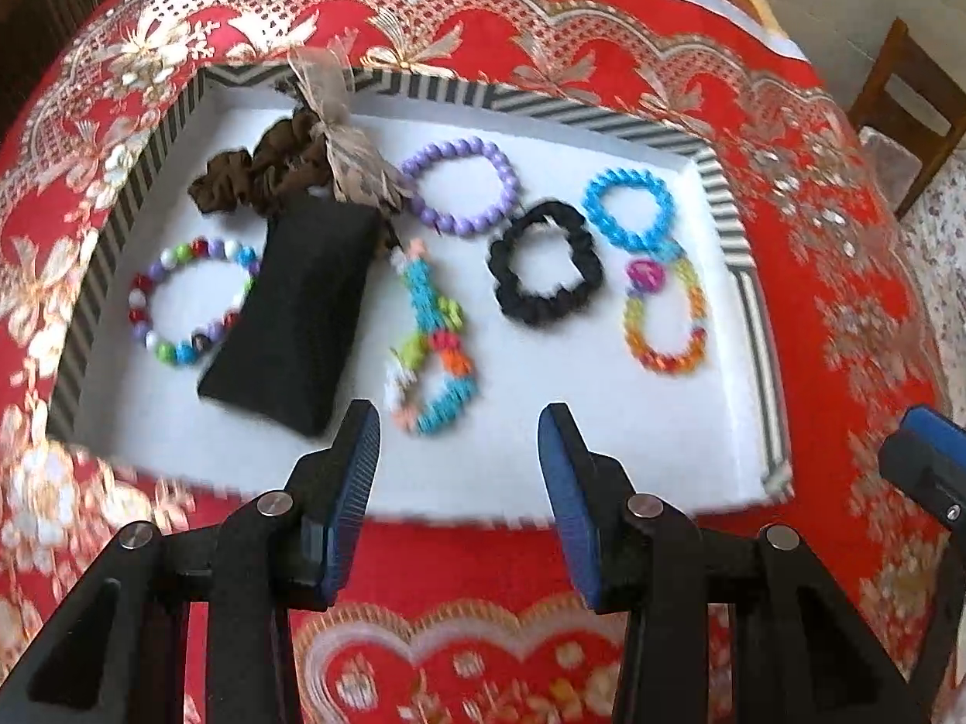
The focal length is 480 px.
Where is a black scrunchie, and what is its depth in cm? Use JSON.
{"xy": [520, 305], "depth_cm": 22.2}
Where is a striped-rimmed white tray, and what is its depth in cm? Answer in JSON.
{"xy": [701, 441], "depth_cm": 21.7}
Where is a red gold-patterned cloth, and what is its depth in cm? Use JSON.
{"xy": [460, 676], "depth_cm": 15.6}
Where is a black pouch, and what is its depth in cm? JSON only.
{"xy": [279, 365], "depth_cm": 17.4}
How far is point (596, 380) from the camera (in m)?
0.223
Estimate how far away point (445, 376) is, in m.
0.213
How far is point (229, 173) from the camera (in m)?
0.213
